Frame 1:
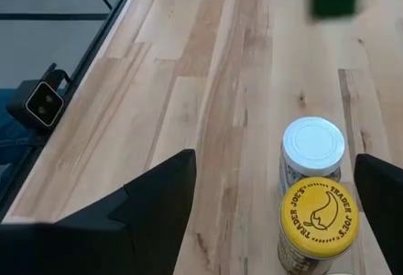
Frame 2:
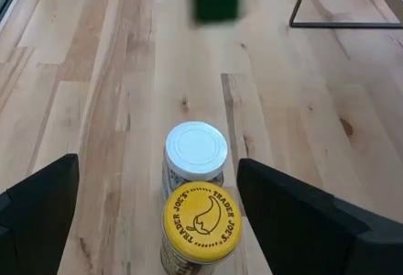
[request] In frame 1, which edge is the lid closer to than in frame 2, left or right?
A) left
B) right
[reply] B
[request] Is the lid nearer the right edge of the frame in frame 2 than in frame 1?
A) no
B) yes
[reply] A
